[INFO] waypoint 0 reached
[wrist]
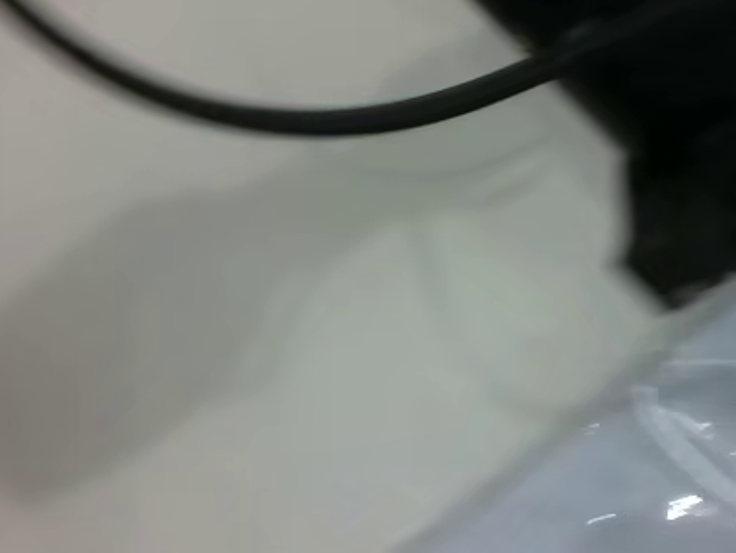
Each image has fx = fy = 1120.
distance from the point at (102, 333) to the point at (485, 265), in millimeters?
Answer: 171 mm.
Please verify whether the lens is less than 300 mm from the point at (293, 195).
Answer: No.
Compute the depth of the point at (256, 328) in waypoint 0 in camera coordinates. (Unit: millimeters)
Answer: 440 mm.
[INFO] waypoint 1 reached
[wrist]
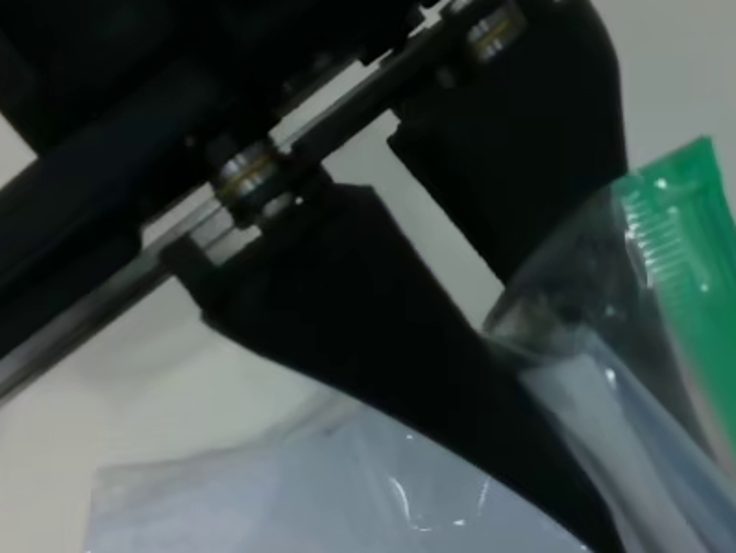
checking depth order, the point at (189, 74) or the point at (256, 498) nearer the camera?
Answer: The point at (189, 74).
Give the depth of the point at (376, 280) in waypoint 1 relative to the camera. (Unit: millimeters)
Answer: 135 mm.
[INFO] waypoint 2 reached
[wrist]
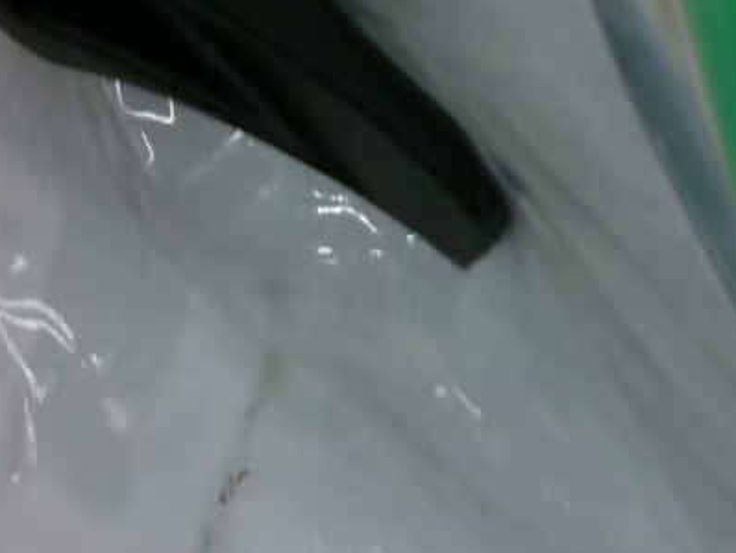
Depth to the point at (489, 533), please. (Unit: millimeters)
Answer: 278 mm.
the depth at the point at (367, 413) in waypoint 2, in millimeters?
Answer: 304 mm.
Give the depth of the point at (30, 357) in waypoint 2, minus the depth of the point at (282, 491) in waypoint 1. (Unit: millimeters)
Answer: 54 mm.
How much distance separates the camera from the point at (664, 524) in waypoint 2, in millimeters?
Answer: 263 mm.
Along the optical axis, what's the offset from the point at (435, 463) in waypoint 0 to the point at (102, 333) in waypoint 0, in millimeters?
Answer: 99 mm.
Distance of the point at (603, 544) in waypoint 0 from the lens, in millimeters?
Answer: 338 mm.
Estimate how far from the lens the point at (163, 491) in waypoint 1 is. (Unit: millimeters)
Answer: 306 mm.
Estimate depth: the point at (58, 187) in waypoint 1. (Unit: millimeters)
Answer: 127 mm.
